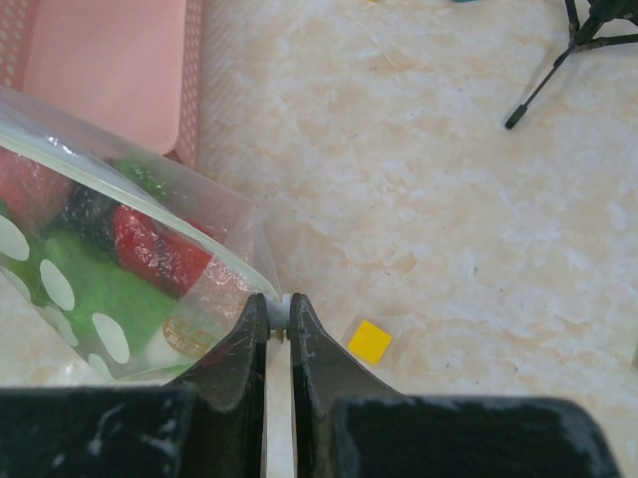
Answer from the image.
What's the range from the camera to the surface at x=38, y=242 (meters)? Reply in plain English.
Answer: In camera coordinates, the surface at x=38, y=242 has a depth of 0.208 meters.
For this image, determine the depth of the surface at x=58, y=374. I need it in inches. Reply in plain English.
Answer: Seen from the camera, the surface at x=58, y=374 lies at a depth of 13.6 inches.
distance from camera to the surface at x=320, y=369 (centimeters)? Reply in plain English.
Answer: The z-distance from the camera to the surface at x=320, y=369 is 8.4 centimeters.
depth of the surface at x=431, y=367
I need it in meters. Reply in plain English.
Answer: The distance between the lens and the surface at x=431, y=367 is 0.346 meters.
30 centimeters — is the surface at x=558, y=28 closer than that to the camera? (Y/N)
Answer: N
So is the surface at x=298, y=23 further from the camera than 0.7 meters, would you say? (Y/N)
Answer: N
